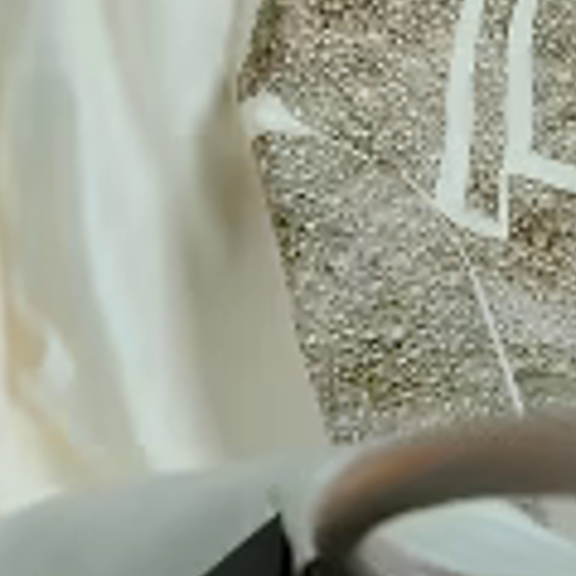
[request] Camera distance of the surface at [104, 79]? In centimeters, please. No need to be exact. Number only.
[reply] 30
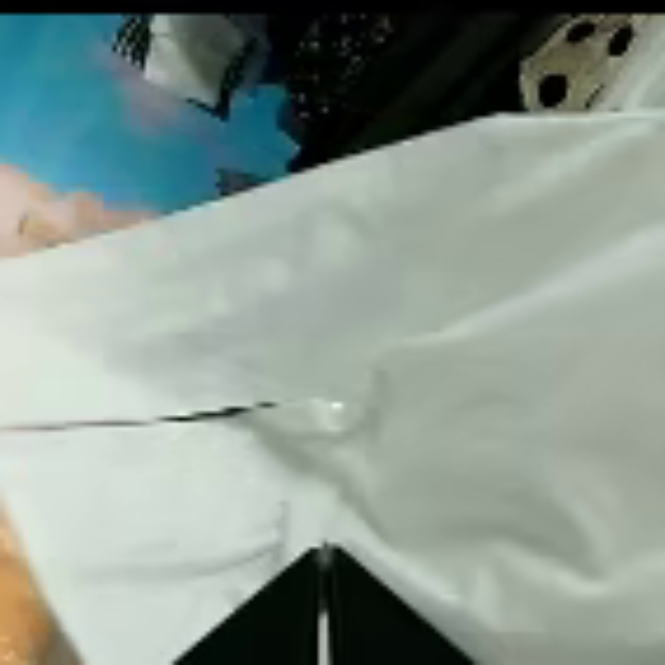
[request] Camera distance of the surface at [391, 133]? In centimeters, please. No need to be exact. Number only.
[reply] 105
